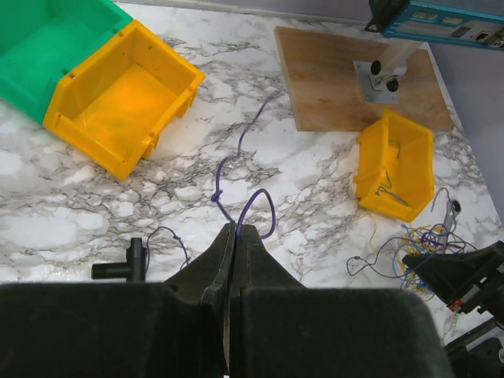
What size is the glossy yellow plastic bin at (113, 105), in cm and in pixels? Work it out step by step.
Actual span ≈ 18.1 cm
Edge pixels: (80, 149), (165, 43)
Apparent span = √((165 - 80)² + (149 - 43)²) = 136 px
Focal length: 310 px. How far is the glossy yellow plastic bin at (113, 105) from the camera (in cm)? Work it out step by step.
Distance = focal length · actual span / apparent span = 310 · 18.1 / 136 = 41.3 cm
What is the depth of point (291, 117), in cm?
57.3
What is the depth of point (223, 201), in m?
0.48
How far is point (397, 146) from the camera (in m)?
0.65
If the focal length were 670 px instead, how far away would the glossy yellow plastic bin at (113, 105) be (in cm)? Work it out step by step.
Distance = focal length · actual span / apparent span = 670 · 18.1 / 136 = 89.2 cm
